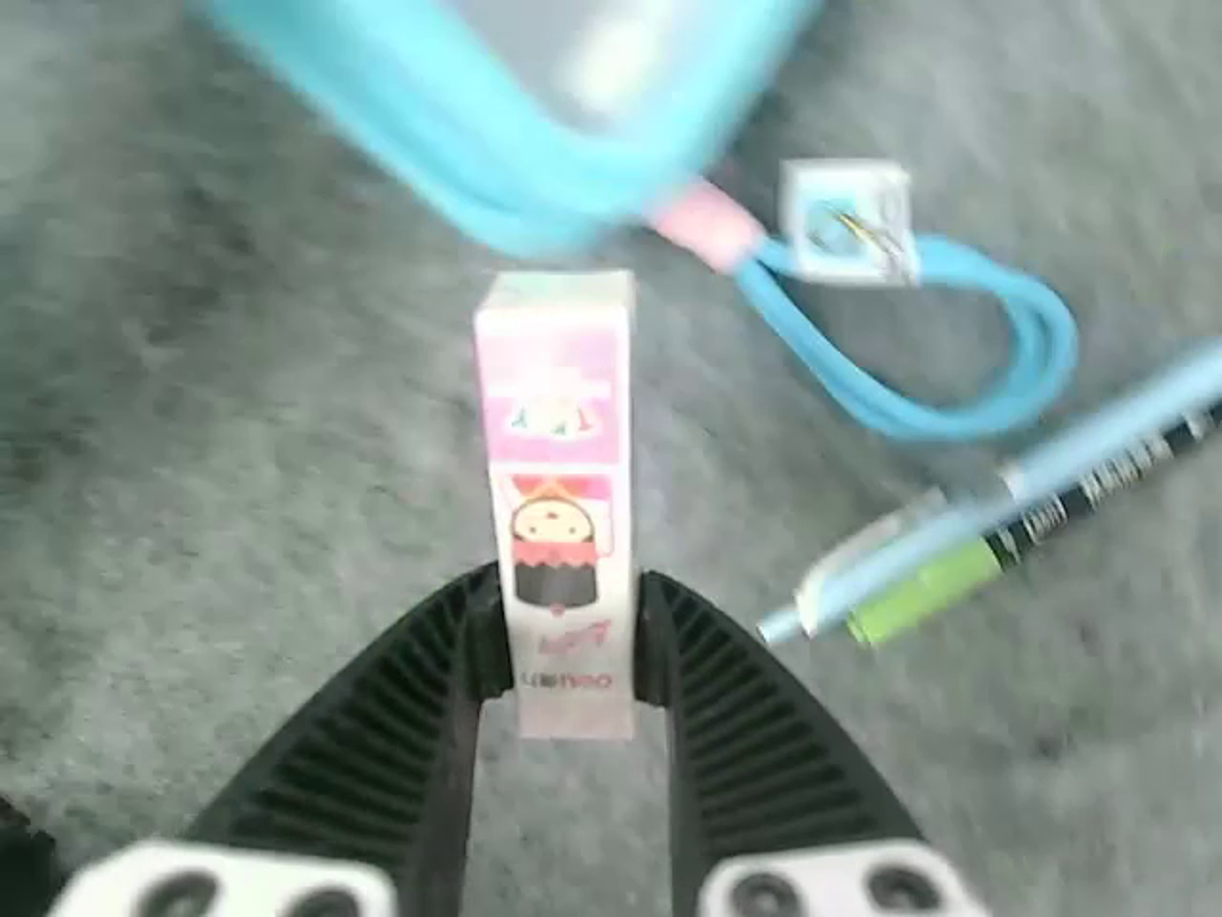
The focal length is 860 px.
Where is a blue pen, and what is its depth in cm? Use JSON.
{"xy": [1087, 469], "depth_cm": 22.3}
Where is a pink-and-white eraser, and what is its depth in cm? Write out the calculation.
Location: (556, 440)
Opposite edges: (492, 505), (630, 504)
Size in the image = √((630 - 492)² + (505 - 504)²) = 138 px
Real size ≈ 1.8 cm
Distance = focal length × real size / size in the image = 860 × 1.8 / 138 = 11.2 cm
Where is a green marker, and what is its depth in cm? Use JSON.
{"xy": [936, 585], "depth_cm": 22.7}
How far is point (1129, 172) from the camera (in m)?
0.213
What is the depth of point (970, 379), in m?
0.220
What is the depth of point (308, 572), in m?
0.216
